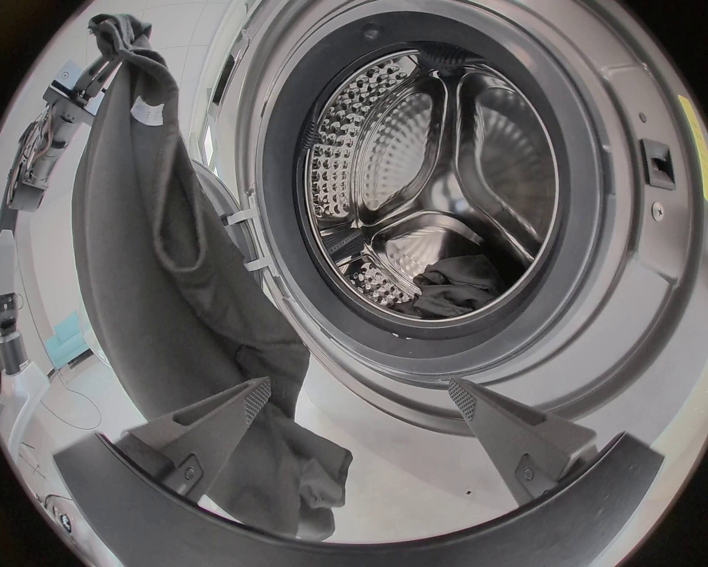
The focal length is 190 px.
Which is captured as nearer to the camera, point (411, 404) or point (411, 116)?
point (411, 404)

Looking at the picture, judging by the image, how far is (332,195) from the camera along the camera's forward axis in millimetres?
441

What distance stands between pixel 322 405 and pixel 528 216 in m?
0.574

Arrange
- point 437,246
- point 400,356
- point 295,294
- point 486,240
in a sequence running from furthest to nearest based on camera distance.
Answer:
point 437,246 → point 486,240 → point 295,294 → point 400,356

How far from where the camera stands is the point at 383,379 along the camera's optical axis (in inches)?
7.91

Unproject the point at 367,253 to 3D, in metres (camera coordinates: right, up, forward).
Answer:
(0.033, 0.077, 0.519)

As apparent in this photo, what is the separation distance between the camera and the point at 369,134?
0.399 meters

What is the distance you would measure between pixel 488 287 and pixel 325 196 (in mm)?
384

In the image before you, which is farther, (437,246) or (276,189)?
(437,246)

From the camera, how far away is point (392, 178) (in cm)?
40.3

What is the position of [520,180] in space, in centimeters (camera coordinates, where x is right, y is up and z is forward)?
(27.5, 16.9, 23.6)

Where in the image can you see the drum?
(434, 169)

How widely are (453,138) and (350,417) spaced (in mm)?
539

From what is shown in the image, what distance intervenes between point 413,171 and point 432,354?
0.356m

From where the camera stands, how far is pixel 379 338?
0.220m

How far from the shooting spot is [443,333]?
7.40 inches

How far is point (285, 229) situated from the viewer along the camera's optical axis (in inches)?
10.12

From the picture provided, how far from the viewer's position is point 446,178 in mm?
313

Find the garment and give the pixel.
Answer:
(163, 296)
